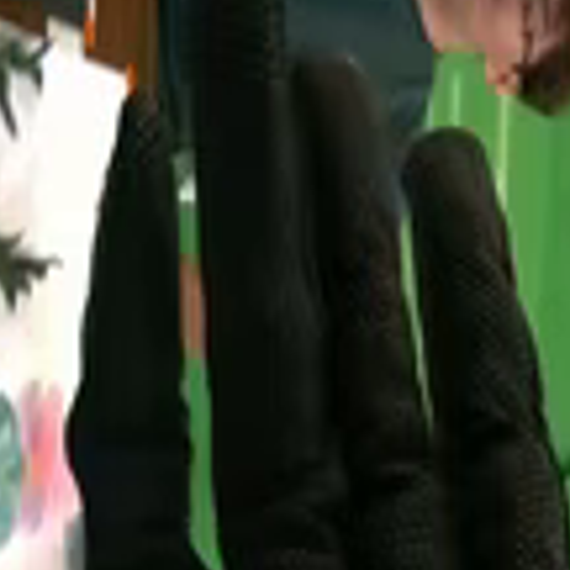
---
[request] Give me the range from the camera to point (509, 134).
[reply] 1.49 m
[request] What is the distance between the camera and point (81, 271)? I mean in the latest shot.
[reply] 0.39 m
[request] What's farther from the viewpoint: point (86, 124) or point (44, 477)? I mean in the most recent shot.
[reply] point (86, 124)
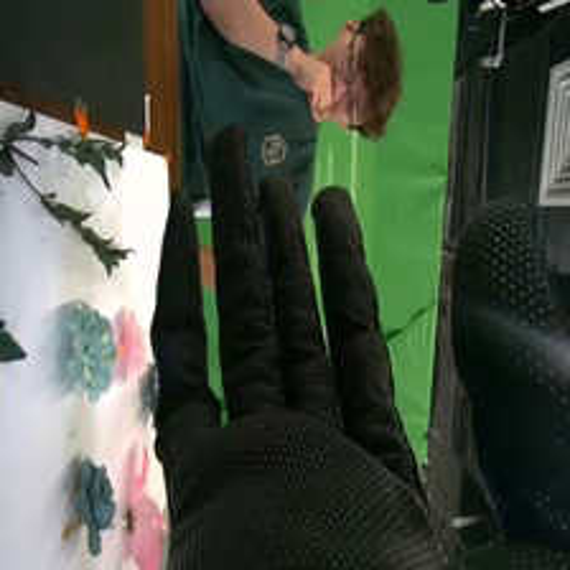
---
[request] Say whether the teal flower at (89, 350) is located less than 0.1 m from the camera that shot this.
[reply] no
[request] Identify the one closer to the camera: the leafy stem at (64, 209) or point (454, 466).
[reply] the leafy stem at (64, 209)
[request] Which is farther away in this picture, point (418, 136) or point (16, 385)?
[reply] point (418, 136)
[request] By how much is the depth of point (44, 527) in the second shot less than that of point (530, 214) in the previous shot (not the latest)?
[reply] 1.26 m
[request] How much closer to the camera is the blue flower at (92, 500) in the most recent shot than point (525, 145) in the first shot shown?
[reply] 1.25 m
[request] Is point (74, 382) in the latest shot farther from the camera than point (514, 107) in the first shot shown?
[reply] no
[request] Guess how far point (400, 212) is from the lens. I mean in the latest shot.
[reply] 1.53 m
